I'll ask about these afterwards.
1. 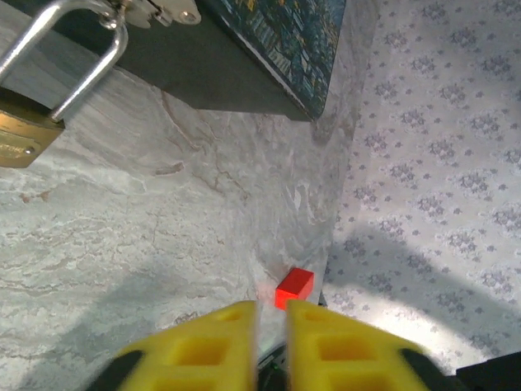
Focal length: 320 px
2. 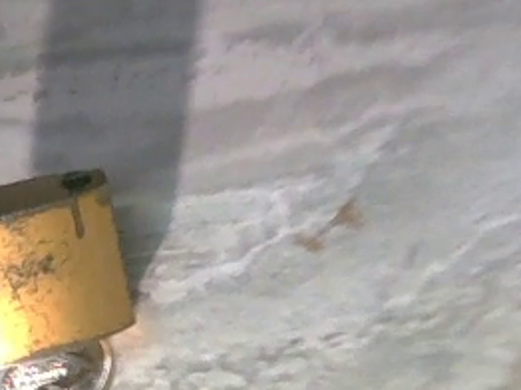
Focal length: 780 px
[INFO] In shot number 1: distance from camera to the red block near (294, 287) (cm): 41.5
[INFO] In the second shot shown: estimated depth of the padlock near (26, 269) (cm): 11.6
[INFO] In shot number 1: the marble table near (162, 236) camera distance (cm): 21.2
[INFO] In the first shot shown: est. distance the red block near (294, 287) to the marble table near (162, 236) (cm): 24.7
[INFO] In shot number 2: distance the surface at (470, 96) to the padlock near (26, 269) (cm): 7.4
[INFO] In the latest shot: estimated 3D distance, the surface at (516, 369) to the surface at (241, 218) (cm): 4.8
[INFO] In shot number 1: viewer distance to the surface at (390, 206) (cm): 66.3
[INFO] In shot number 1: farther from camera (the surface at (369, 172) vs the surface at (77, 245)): surface at (369, 172)
